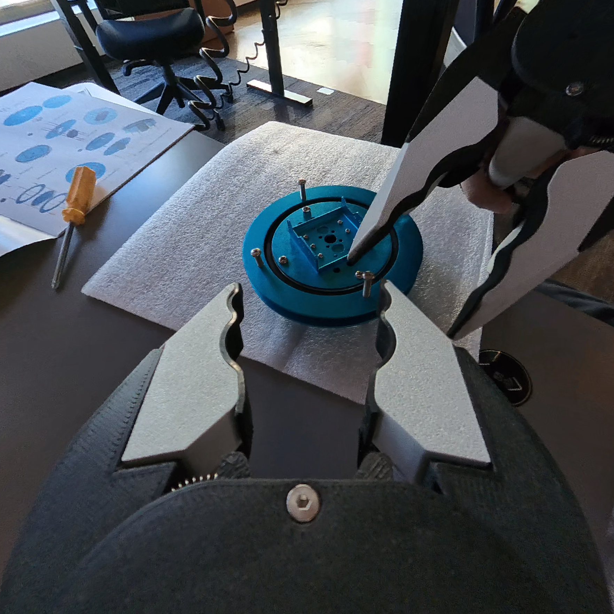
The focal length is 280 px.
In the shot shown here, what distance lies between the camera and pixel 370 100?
1.827 meters

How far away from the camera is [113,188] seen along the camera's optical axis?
29.2cm

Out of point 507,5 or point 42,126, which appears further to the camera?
point 507,5

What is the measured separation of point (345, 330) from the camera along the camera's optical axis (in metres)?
0.185

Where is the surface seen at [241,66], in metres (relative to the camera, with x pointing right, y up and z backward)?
(-0.529, 1.968, -2.299)

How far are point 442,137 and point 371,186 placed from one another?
13.6cm

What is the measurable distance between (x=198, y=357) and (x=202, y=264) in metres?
0.156

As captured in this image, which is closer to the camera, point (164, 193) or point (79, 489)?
point (79, 489)

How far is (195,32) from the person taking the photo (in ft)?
4.729

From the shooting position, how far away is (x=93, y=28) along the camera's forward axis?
1.487 meters

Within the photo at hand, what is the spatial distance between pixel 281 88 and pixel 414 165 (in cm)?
225.5

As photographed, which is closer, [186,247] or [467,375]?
[467,375]

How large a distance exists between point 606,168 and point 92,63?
5.695ft

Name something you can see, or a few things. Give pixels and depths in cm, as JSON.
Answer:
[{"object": "blue U-shaped bracket", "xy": [318, 241], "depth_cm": 18.8}, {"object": "orange-handled screwdriver", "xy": [77, 198], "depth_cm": 26.3}, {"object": "blue metal disc", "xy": [267, 292], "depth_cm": 17.1}, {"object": "white foam sheet", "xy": [195, 245], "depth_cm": 23.9}, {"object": "round black insert", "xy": [509, 378], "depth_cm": 16.2}, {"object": "chair", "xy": [151, 35], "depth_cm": 138.7}]

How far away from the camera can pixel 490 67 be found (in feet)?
0.417

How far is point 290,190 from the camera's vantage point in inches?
10.62

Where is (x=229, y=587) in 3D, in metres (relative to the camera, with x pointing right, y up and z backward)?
(-0.011, -0.041, -0.041)

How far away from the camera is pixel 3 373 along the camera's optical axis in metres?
0.190
